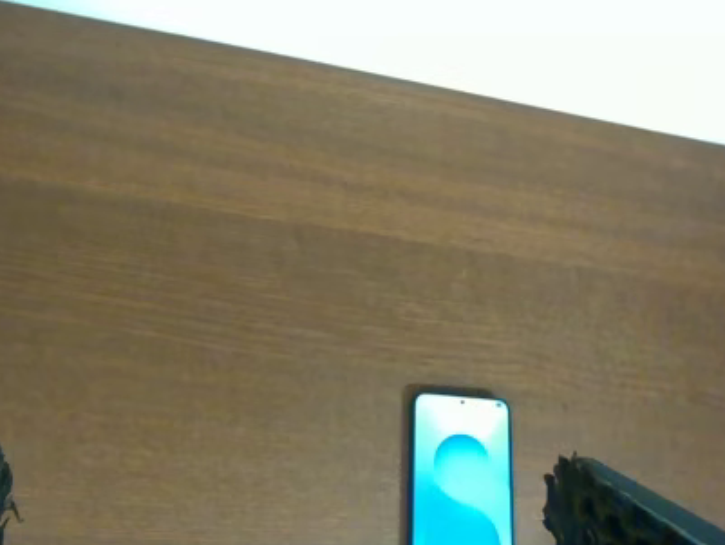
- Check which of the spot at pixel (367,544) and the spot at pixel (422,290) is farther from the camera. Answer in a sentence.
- It would be the spot at pixel (422,290).
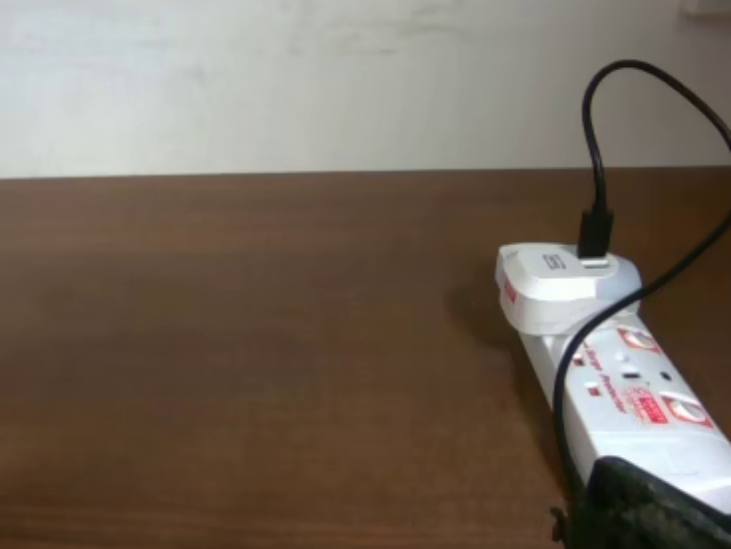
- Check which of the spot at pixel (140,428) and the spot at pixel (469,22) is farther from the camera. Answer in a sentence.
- It would be the spot at pixel (469,22).
